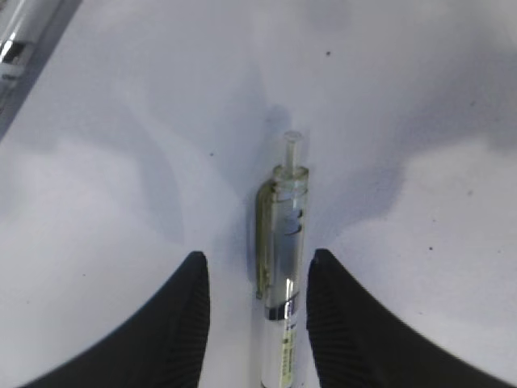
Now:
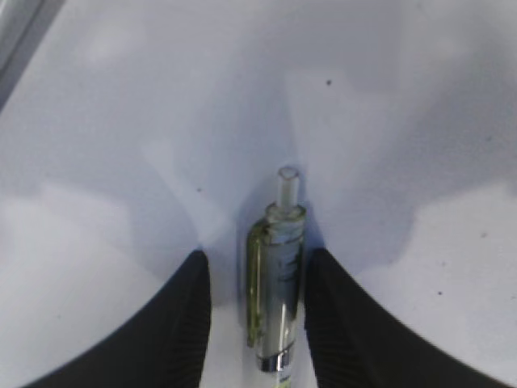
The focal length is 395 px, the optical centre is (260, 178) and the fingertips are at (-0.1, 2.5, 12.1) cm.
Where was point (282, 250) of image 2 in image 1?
[287, 206]
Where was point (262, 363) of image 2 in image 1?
[269, 312]
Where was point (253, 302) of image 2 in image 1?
[261, 258]
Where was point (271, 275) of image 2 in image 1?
[277, 229]
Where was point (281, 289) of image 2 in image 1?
[287, 243]
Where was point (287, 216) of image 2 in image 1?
[292, 174]
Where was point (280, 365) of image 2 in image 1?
[287, 313]
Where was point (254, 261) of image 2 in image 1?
[262, 218]
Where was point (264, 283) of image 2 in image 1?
[271, 238]
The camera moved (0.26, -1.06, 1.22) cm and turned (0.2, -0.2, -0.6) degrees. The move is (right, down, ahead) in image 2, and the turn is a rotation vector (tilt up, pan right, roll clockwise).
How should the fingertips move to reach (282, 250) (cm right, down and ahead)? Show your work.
Same point in image 1: (287, 206)
Lens distortion: small
Without the rotation = (287, 206) rotated by (-0.2, 0.2, 0.6) degrees = (288, 208)
Parallax in y = 208 - 250 = -42 px
Pixels from centre = 208 - 178 = 30 px
Depth = (focal length * move down - pixels from centre * move ahead) / parallax = (395 * (-1.06) - 30 * 1.22) / (-42) = (-418.7 - 36.6) / (-42) = -455.3 / (-42) = 10.8 cm
Right of the camera = (x - centre x) * depth / focal length = (282 - 260) * 10.8 / 395 = 0.6 cm
Down from the camera = (y - centre y) * depth / focal length = (250 - 178) * 10.8 / 395 = 2.0 cm
Offset = (right, down, depth) - fingertips = (0.6, 2.0, 10.8) - (-0.1, 2.5, 12.1) = (0.7, -0.5, -1.3) cm
Between the fingers? maybe
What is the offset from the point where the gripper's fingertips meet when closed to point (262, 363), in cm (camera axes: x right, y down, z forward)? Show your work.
Same point in image 1: (269, 312)
Lens distortion: small
Without the rotation = (269, 312) rotated by (-0.2, 0.2, 0.6) degrees = (269, 314)
Parallax in y = 314 - 363 = -49 px
Pixels from centre = 314 - 178 = 136 px
Depth = (focal length * move down - pixels from centre * move ahead) / parallax = (395 * (-1.06) - 136 * 1.22) / (-49) = (-418.7 - 165.92) / (-49) = -584.62 / (-49) = 11.9 cm
Right of the camera = (x - centre x) * depth / focal length = (262 - 260) * 11.9 / 395 = 0.1 cm
Down from the camera = (y - centre y) * depth / focal length = (363 - 178) * 11.9 / 395 = 5.6 cm
Offset = (right, down, depth) - fingertips = (0.1, 5.6, 11.9) - (-0.1, 2.5, 12.1) = (0.2, 3.1, -0.2) cm
Between the fingers? no
